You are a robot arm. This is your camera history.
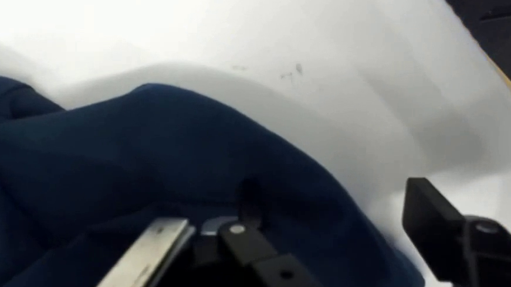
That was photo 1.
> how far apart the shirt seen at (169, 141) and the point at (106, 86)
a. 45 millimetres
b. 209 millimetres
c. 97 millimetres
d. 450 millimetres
a
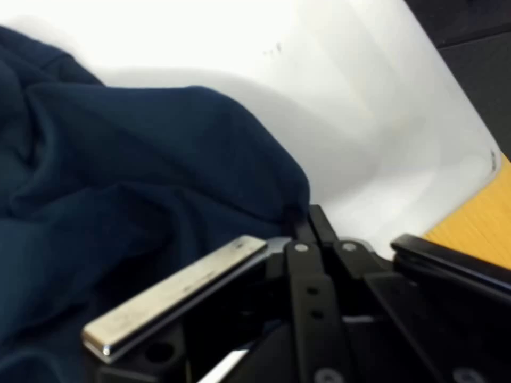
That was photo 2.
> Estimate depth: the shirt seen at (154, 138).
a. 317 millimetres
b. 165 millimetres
b
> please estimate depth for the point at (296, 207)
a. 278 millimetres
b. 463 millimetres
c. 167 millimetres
c
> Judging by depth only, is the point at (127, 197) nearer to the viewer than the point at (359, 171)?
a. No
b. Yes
b
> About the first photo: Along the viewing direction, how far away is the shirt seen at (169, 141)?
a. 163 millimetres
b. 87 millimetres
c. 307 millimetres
a
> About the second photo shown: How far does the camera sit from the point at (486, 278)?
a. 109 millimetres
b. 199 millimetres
a
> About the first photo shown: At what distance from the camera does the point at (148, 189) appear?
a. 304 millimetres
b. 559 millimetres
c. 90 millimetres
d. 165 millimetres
d
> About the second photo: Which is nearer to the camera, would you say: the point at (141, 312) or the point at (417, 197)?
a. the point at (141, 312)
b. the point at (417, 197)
a
